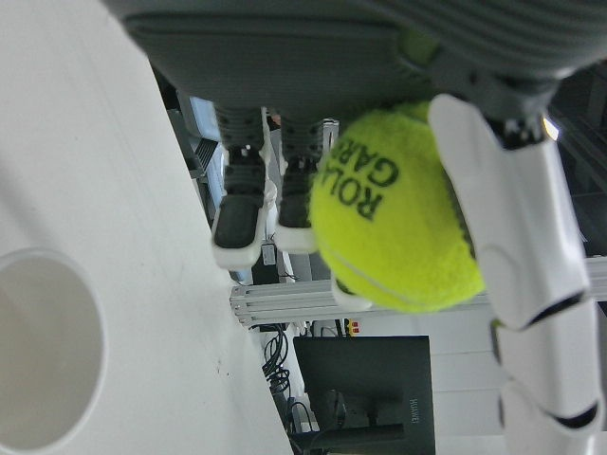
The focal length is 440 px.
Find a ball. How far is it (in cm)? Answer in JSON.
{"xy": [394, 213], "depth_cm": 9.9}
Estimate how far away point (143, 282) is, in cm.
45.8
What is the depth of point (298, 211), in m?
0.180
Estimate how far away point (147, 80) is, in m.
0.455
